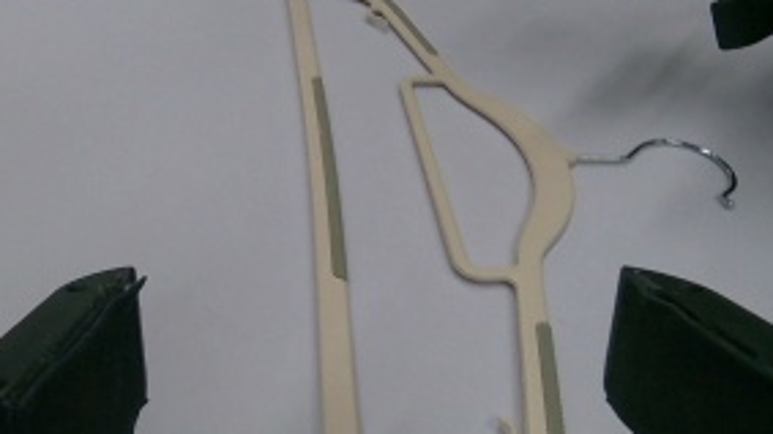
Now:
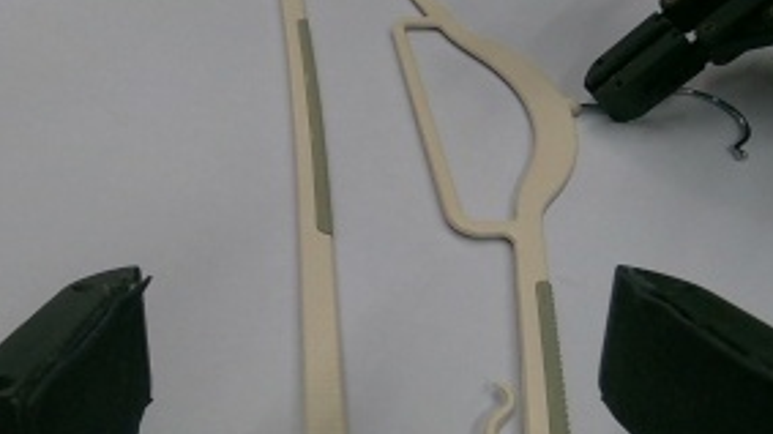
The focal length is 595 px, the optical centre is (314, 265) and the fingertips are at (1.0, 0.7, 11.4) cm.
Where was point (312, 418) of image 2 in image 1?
out of view
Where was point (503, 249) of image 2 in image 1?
[505, 293]
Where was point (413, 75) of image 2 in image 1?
[420, 129]
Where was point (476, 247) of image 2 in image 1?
[480, 290]
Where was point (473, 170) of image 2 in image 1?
[477, 219]
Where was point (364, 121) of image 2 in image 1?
[375, 173]
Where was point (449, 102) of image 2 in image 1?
[454, 154]
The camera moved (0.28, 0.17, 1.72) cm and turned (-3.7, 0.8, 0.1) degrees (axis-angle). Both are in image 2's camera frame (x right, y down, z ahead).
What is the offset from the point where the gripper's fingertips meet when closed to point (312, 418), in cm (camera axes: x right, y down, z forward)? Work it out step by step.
Same point in image 1: out of view, so can't triangulate
Estimated depth ≈ 16.8 cm
Right of the camera = (x - centre x) · depth / focal length = (312 - 314) · 16.8 / 595 = -0.1 cm
Down from the camera = (y - centre y) · depth / focal length = (418 - 265) · 16.8 / 595 = 4.3 cm
From the fingertips = (right, down, depth) - fingertips = (-0.1, 4.3, 16.8) - (1.0, 0.7, 11.4) = (-1.1, 3.6, 5.4) cm
If I closed now, would that point be between the fingertips? no
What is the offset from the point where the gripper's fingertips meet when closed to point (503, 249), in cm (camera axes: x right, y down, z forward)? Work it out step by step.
Same point in image 1: (505, 293)
Lens distortion: small
Corrected for the turn = (505, 293) rotated by (3.7, -0.8, -0.1) degrees = (496, 254)
Disparity in x = 496 - 503 = -7 px, too small to triangulate
Estimated depth ≈ 21.4 cm
Right of the camera = (x - centre x) · depth / focal length = (503 - 314) · 21.4 / 595 = 6.8 cm
Down from the camera = (y - centre y) · depth / focal length = (249 - 265) · 21.4 / 595 = -0.6 cm
From the fingertips = (right, down, depth) - fingertips = (6.8, -0.6, 21.4) - (1.0, 0.7, 11.4) = (5.8, -1.3, 10.0) cm
If I closed now, would that point be between the fingertips? no
